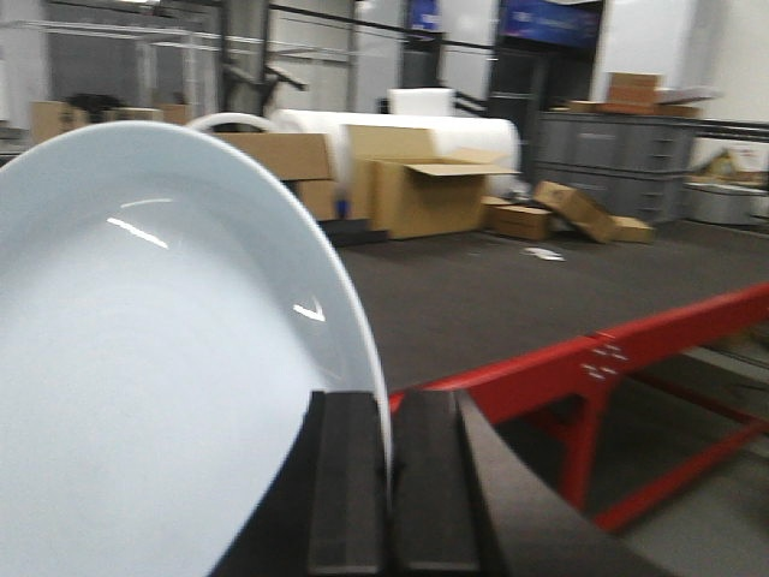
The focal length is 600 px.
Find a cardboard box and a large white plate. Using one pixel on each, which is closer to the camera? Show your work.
Cardboard box: at (561, 198), depth ≈ 200.4 cm
Large white plate: at (180, 305), depth ≈ 17.6 cm
Depths: 17.6 < 200.4
Answer: large white plate
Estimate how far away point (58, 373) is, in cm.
17.8
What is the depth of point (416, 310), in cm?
131.1
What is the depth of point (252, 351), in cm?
16.8
